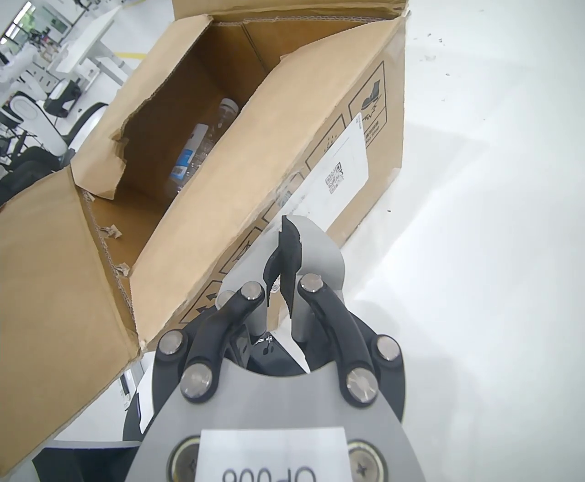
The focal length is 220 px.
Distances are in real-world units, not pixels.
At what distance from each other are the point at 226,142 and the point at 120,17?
511.6 cm

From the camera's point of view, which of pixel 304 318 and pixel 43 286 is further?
pixel 43 286

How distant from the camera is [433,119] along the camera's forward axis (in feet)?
0.78

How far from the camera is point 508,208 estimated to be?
18.5 cm

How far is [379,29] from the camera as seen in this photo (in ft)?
0.38

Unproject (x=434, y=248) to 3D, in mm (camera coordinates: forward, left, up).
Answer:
(204, -146, -13)

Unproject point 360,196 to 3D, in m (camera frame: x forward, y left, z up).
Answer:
(0.197, -0.069, 0.034)

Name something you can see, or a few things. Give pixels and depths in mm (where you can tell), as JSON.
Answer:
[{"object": "white label", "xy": [340, 175], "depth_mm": 153}, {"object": "clear plastic bottle", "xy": [201, 142]}]

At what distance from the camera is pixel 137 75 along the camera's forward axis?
0.811 ft

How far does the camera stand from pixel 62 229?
0.19 metres

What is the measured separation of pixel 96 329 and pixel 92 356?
16mm

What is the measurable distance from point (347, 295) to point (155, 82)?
287 millimetres

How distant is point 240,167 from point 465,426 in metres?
0.27

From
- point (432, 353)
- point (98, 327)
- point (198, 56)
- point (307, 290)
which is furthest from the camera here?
point (198, 56)

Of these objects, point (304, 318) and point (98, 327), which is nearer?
point (304, 318)

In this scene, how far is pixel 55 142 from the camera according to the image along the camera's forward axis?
1.51 meters

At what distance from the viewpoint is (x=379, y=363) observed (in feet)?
0.21

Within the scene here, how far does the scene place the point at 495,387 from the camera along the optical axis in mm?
155
